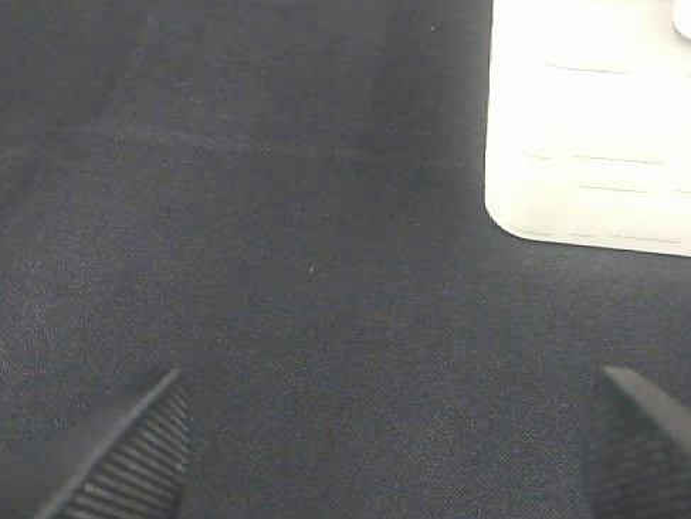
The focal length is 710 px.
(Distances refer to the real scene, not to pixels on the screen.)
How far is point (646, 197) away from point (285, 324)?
0.207 meters

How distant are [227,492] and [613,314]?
22.9cm

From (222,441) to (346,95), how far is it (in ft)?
0.889

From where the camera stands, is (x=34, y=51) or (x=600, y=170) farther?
(x=34, y=51)

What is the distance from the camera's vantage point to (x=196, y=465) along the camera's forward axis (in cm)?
35.8

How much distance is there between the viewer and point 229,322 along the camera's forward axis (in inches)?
16.06

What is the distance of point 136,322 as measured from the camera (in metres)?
0.410

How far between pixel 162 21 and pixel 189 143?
15.1cm

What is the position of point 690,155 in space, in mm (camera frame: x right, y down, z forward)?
(163, -49, 328)

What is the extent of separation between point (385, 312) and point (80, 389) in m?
0.167

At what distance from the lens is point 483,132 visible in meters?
0.490

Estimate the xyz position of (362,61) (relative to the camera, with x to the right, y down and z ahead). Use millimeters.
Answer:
(13, -153, 543)

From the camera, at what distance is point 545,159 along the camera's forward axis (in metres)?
0.350

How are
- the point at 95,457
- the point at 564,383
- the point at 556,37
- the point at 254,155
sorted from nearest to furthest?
the point at 95,457 < the point at 556,37 < the point at 564,383 < the point at 254,155

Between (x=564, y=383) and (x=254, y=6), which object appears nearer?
(x=564, y=383)

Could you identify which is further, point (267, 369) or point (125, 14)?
point (125, 14)

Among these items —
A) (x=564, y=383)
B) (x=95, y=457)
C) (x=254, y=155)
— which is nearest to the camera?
(x=95, y=457)

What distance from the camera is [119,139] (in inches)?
19.83

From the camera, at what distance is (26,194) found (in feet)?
1.557

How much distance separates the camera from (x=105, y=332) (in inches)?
16.01

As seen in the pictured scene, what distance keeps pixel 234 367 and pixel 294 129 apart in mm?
188

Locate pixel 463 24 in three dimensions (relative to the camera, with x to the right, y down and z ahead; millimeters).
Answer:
(95, -190, 566)

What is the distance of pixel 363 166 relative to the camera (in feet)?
1.566
